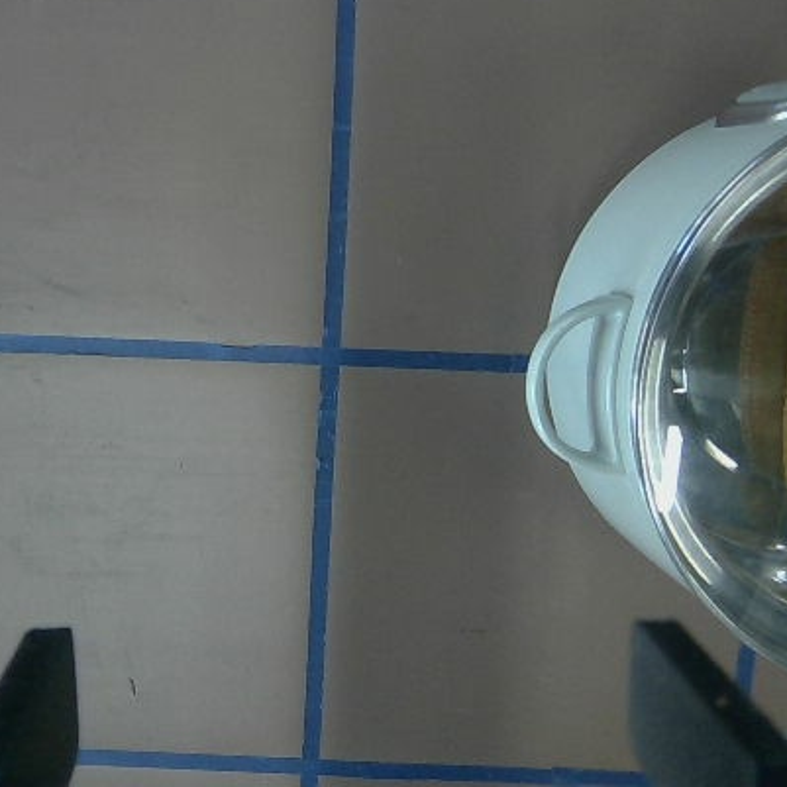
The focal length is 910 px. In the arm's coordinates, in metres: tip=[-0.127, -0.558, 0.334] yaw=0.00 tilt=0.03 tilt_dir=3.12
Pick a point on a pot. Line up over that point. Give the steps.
Pot: pixel (603, 277)
Spot straight below the gripper: (315, 361)
Error right in the picture ≈ 0.126 m
Error up in the picture ≈ 0.049 m
Picture right, in the arm's axes = (cos(yaw), sin(yaw)) = (cos(0.00), sin(0.00)) = (1.000, 0.000)
Picture up, in the arm's axes = (-sin(yaw), cos(yaw)) = (0.000, 1.000)
Move = error right × picture right + error up × picture up = 0.126 × (1.000, 0.000) + 0.049 × (0.000, 1.000) = (0.126, 0.049) m
Goal = tip + move = (-0.127, -0.558) + (0.126, 0.049) = (-0.001, -0.509) m
Length of the move = √(0.126² + 0.049²) = 0.135 m
Lined up to begin with (within 0.02 m)? 0.135 ≥ 0.02, so no
